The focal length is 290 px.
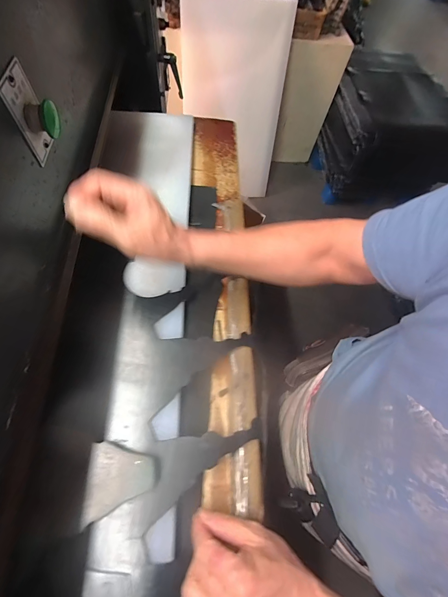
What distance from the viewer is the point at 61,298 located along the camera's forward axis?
388mm

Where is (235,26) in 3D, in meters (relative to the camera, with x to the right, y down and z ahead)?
(0.048, -1.220, 1.199)

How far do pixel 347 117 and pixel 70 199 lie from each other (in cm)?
161.4

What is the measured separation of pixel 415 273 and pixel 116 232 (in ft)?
0.967

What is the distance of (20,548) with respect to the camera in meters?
0.287

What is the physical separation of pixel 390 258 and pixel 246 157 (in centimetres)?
162.8

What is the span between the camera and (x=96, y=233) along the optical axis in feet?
0.911

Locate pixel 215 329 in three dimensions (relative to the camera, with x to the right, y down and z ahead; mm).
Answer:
(-14, 47, 469)

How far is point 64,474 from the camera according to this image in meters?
0.348

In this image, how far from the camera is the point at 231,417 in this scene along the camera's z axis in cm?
41.6

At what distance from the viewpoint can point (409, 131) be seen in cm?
139.0

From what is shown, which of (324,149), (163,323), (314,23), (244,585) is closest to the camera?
(244,585)

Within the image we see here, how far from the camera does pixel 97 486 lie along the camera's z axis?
0.324m

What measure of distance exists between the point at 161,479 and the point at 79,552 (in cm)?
9.5

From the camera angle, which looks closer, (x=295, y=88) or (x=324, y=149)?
(x=295, y=88)

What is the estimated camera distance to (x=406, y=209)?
0.947ft

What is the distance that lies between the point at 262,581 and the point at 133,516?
14.3 centimetres

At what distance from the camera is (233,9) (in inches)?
44.72

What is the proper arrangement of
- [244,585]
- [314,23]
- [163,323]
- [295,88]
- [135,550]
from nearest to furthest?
1. [244,585]
2. [135,550]
3. [163,323]
4. [314,23]
5. [295,88]

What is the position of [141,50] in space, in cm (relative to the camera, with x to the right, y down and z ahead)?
(-20.6, -61.6, 66.6)

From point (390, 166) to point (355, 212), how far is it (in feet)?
1.513

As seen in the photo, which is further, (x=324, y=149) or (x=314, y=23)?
(x=324, y=149)

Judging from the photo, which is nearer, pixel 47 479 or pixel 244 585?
pixel 244 585
